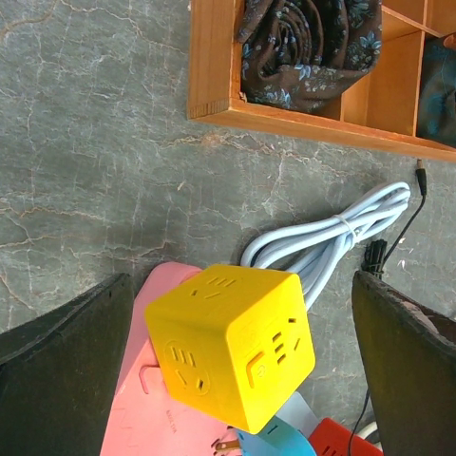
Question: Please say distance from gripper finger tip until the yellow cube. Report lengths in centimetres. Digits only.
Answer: 3.5

